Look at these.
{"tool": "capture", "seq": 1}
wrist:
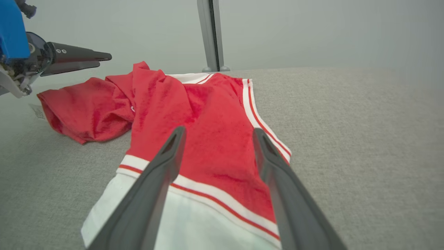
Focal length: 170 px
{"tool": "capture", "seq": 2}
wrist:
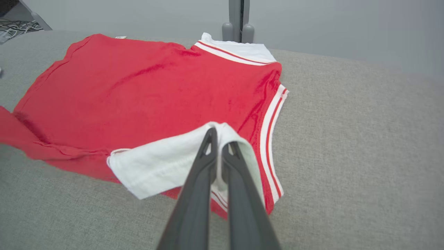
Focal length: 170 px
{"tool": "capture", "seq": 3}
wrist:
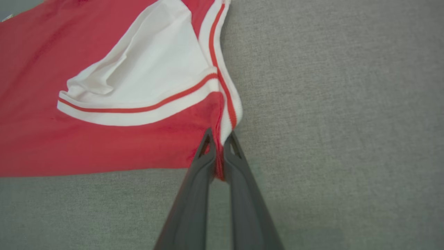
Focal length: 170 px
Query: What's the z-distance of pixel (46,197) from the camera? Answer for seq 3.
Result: 6.4in
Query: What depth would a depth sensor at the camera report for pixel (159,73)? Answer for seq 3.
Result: 6.1in
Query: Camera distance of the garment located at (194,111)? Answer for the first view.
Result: 8.3in
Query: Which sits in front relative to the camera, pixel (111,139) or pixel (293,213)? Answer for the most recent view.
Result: pixel (293,213)
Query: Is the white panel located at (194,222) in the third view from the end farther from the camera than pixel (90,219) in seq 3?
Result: no
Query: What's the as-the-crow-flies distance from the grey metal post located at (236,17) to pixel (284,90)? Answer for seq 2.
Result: 15.8in
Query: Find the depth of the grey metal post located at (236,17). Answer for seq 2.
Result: 20.8in
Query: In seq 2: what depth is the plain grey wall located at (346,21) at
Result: 17.5in
